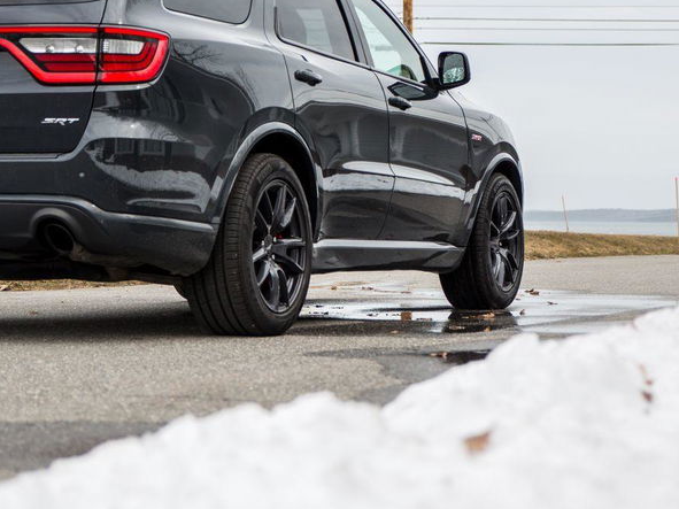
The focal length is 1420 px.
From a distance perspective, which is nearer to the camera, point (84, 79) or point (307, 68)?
point (84, 79)

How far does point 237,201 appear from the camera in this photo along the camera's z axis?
6.29 m

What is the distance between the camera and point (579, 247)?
2673cm

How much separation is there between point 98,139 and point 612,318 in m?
3.33

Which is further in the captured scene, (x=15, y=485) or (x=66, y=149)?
(x=66, y=149)

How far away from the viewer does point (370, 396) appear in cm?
450

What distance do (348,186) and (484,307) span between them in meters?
2.09

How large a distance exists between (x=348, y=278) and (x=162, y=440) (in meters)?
10.5

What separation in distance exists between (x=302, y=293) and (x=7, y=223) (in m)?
1.60

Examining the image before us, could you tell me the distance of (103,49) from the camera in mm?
5788

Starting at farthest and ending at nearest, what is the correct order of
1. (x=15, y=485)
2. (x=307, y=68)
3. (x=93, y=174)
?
(x=307, y=68) → (x=93, y=174) → (x=15, y=485)

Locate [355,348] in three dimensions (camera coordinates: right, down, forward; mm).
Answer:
(68, 394, 5964)

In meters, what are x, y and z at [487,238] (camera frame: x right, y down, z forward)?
(0.93, -0.10, 8.92)

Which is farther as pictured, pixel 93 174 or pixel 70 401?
pixel 93 174

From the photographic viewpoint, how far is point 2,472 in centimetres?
334

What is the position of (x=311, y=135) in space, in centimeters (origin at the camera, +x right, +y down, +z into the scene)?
(-13, -58, 684)

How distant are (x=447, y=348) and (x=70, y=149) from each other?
1758mm

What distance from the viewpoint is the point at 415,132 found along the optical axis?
26.2ft

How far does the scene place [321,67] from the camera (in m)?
7.05

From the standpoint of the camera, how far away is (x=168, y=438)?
2.85m

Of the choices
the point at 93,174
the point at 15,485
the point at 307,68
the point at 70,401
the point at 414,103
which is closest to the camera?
the point at 15,485

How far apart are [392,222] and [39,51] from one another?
8.29 ft

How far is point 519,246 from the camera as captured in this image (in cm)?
937
